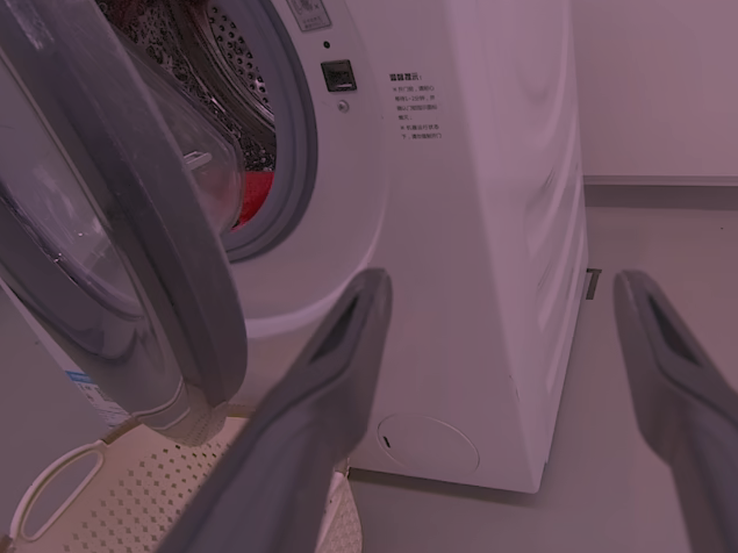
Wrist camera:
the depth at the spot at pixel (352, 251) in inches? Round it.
18

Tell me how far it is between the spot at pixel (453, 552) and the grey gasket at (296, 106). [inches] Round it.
16

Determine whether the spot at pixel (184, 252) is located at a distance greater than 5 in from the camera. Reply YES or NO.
YES

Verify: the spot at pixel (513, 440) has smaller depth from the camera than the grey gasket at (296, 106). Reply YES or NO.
NO

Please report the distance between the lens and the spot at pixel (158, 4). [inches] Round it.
26

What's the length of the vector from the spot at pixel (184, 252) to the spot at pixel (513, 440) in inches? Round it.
14

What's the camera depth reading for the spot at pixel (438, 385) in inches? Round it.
19

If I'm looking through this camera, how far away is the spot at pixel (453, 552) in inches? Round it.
21

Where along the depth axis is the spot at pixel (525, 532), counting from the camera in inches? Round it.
20

